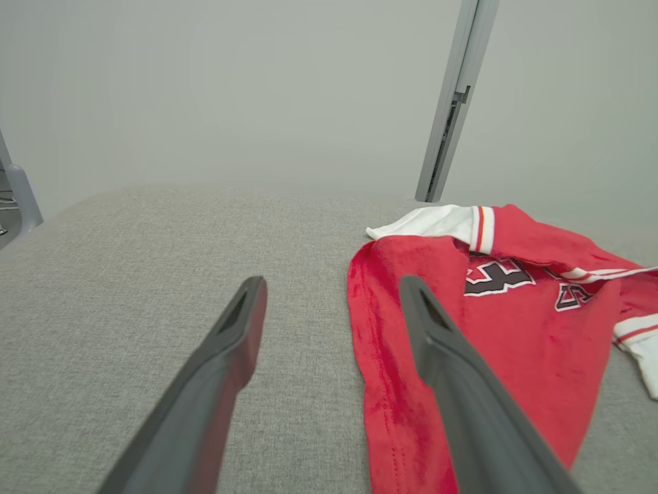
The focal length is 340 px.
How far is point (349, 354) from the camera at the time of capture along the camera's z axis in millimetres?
221

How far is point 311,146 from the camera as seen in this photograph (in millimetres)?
789

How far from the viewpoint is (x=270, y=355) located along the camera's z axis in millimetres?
216

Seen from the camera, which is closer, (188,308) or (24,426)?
(24,426)

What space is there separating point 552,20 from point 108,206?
33.85 inches

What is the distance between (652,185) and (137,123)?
4.208 ft

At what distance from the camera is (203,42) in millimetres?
685

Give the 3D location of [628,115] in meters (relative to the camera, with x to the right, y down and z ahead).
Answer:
(0.697, -0.307, 0.738)

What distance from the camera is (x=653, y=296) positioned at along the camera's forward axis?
0.929ft

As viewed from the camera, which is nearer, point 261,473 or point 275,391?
point 261,473

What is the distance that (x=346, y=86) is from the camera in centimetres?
72.4

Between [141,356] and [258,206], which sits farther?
[258,206]

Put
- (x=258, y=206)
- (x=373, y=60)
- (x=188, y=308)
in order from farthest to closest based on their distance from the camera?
1. (x=373, y=60)
2. (x=258, y=206)
3. (x=188, y=308)

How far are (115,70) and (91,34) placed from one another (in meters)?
0.071

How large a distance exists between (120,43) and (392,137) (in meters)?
0.594

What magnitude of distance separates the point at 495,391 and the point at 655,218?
118.8 cm

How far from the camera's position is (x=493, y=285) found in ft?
0.841

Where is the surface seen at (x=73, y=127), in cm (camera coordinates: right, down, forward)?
(-58.1, -27.1, 77.4)

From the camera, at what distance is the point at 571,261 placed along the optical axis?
0.897ft

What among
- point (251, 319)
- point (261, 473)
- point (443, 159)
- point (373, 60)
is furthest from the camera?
point (443, 159)

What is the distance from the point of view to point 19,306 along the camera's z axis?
0.246 meters

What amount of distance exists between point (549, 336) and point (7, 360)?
356 mm

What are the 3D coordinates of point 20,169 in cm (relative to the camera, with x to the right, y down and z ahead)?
(-74.9, -18.8, 81.6)
